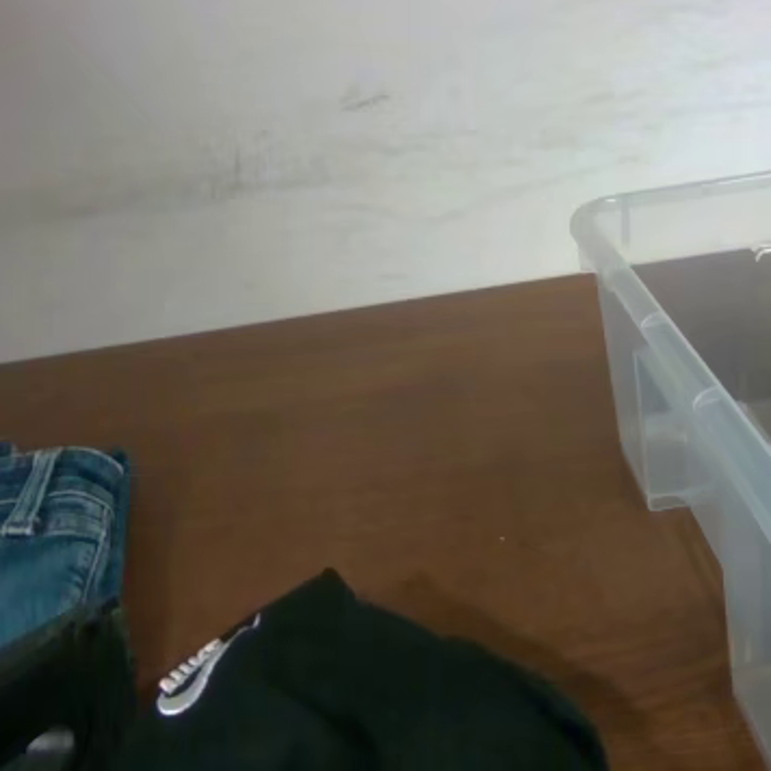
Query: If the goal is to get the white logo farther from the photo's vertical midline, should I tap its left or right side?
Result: Right
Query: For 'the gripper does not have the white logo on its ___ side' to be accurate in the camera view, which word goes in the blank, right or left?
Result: Right
